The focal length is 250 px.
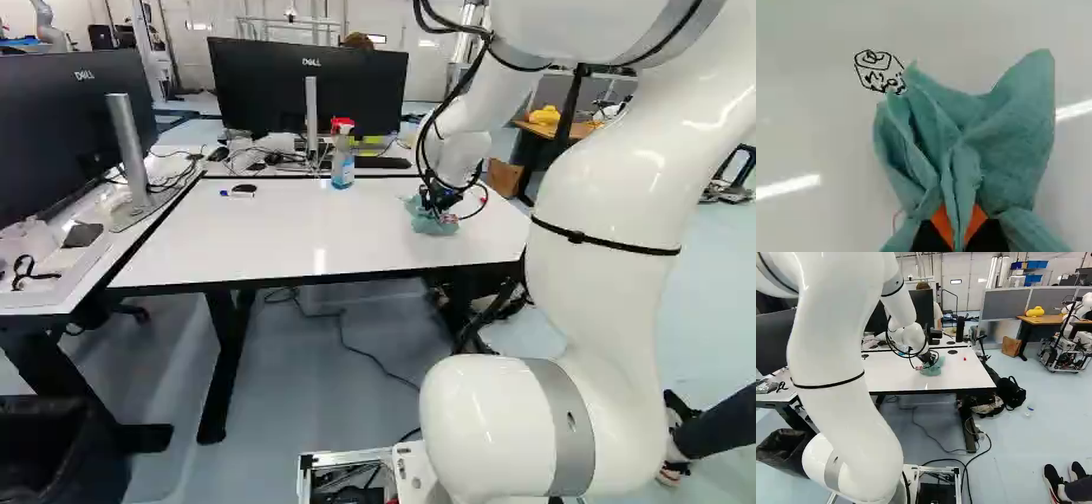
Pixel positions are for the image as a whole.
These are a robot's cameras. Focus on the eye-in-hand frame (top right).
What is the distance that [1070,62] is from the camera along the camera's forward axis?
0.836 feet

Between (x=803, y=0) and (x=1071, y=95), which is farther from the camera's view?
(x=803, y=0)

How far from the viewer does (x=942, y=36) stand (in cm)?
29.6

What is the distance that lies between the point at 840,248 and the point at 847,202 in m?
0.04

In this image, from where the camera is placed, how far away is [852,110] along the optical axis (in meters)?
0.28

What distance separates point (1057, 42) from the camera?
0.878 feet

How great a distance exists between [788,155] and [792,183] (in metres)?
0.03

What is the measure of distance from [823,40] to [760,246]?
0.23 m

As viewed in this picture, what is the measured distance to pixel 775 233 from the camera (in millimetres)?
234

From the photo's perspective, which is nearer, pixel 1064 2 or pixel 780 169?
pixel 780 169

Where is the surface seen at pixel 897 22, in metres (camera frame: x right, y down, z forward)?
(-0.028, -0.113, 0.315)

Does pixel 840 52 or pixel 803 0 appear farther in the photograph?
pixel 803 0

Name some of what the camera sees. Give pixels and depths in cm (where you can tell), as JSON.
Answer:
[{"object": "green towel", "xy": [1006, 143]}, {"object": "small black drawing", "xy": [880, 69], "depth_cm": 29.2}]

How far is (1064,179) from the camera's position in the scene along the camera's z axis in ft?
0.67

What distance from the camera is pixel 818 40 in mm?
325

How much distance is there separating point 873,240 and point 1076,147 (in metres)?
0.20

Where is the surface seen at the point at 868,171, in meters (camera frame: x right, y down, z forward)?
(-0.052, 0.044, 0.243)

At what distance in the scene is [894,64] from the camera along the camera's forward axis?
0.29m
